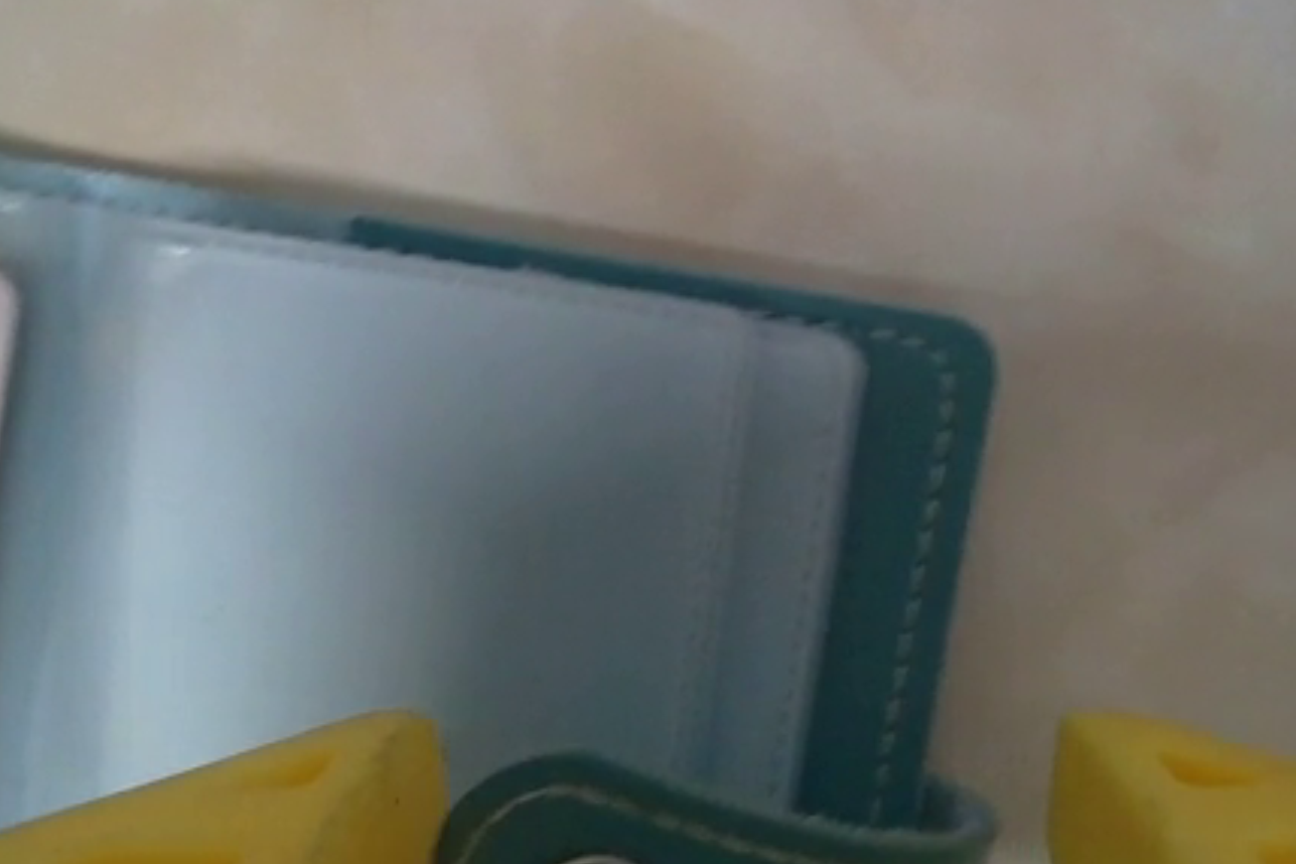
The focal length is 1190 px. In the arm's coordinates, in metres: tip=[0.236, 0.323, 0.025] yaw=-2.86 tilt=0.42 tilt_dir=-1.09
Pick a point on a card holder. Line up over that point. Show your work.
Card holder: at (723, 472)
Where the gripper would land: (748, 770)
Error right in the image ≈ -0.003 m
Error up in the image ≈ 0.022 m
Image right, in the arm's axes = (cos(yaw), sin(yaw)) = (cos(-2.86), sin(-2.86)) = (-0.961, -0.278)
Image up, in the arm's axes = (-sin(yaw), cos(yaw)) = (0.278, -0.961)
Move = error right · image right + error up · image up = -0.003 · (-0.961, -0.278) + 0.022 · (0.278, -0.961) = (0.009, -0.020) m
Target = tip + move = (0.236, 0.323) + (0.009, -0.020) = (0.245, 0.303) m
Length of the move = √(0.009² + (-0.020)²) = 0.022 m
Already lined up (within 0.02 m)? 0.022 ≥ 0.02, so no
